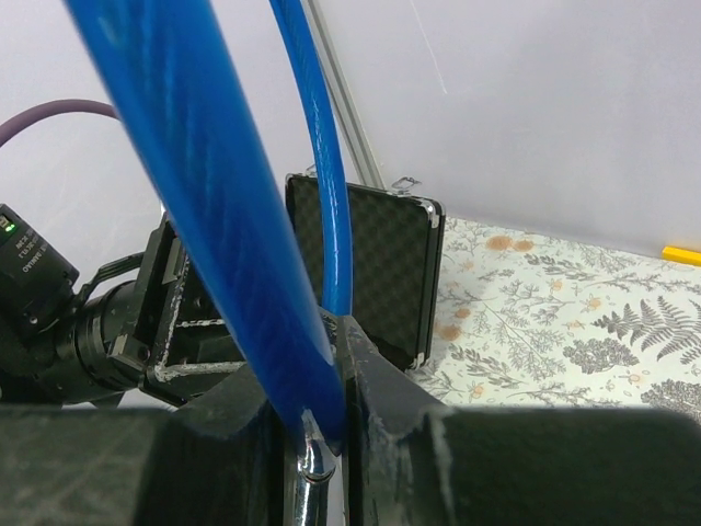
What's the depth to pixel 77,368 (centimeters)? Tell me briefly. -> Pixel 77,368 sits about 24.0 centimetres away.
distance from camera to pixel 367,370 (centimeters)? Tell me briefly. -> Looks like 9.8 centimetres.
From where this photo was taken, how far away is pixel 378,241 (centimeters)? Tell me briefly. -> 61.1 centimetres or so.
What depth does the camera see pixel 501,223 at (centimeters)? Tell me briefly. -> Estimated at 82.4 centimetres.
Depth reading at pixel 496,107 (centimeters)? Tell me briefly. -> Close to 69.0 centimetres.
